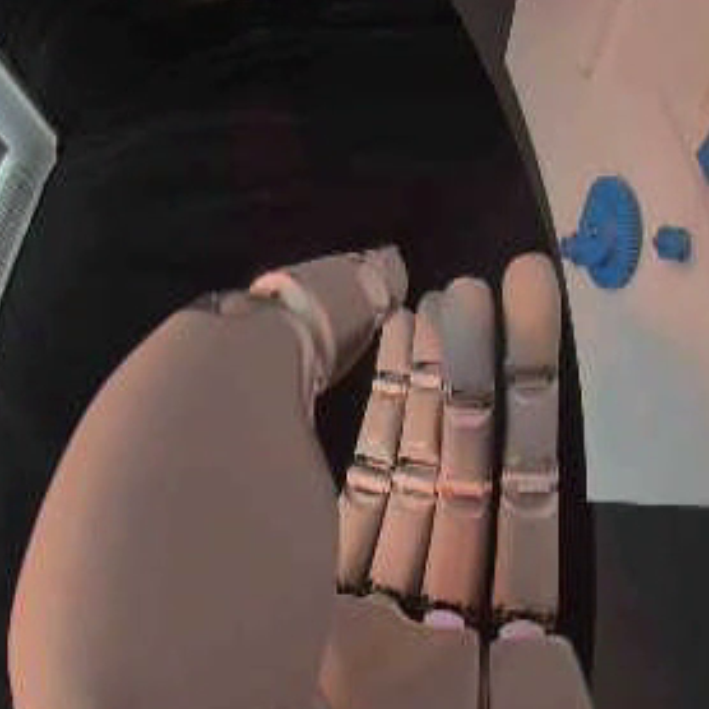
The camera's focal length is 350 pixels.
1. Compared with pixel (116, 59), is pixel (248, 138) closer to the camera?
Yep
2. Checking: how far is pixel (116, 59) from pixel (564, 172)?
1.934 m
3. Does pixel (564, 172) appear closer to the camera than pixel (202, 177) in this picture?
Yep
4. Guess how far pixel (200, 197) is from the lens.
0.871 m
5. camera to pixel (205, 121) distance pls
1.008 m
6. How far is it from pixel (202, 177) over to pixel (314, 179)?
0.360 m
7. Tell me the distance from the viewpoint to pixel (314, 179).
0.818 m
